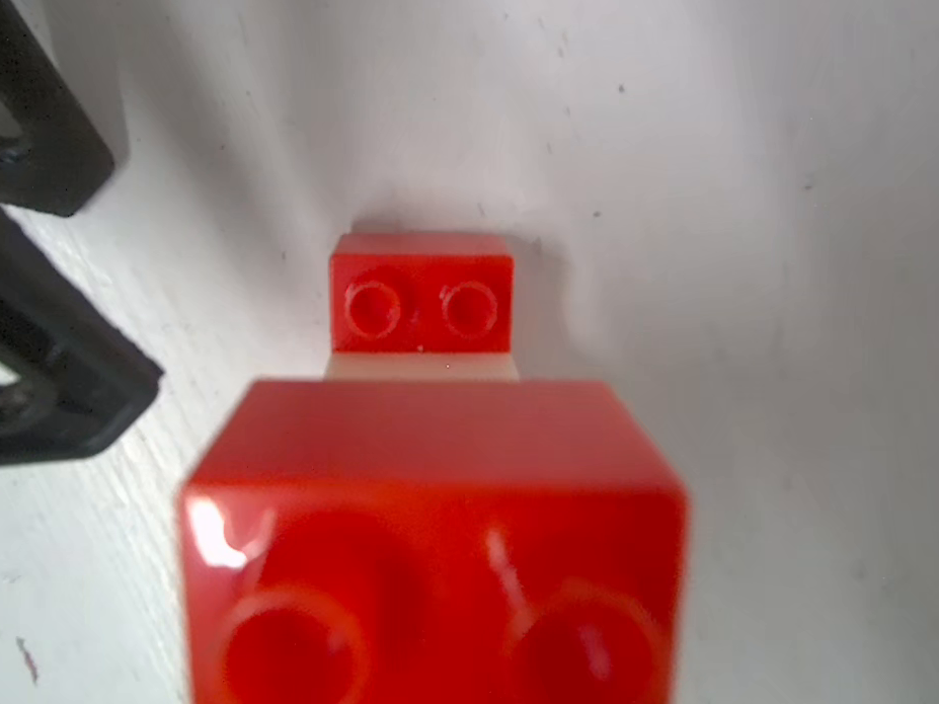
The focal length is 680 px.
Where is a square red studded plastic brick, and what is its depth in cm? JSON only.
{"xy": [418, 289], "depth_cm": 11.6}
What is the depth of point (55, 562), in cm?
14.2
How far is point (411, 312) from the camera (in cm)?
11.7
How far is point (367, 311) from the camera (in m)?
0.12
